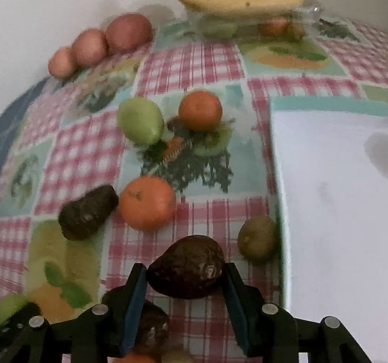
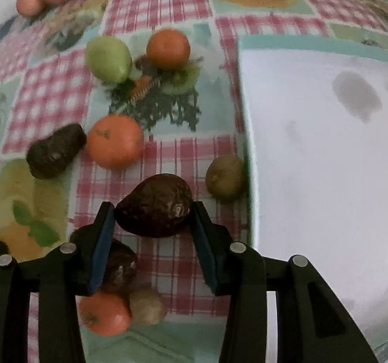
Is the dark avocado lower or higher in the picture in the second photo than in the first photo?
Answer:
higher
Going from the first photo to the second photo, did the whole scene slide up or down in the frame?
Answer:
up
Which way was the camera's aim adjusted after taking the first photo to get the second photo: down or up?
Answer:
down
